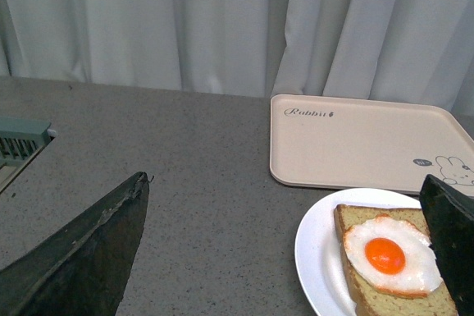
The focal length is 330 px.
Q1. The orange yolk, relative to the gripper: left side or right side? Tell me briefly.
A1. Hmm, right.

Q2. Quick one: gripper-relative move to the round white plate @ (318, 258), all three components, in m? No need to be exact. Answer in a sentence.
A2. The fingertips need to go 0.07 metres to the right, 0.25 metres down and 0.16 metres forward.

Q3. Suppose you drive the end effector forward by 0.088 metres. Would you still come up short of the orange yolk?
A3. yes

Q4. In the hand cam, gripper up or down to aim squarely at the orange yolk? Tell me briefly.
A4. Should be down.

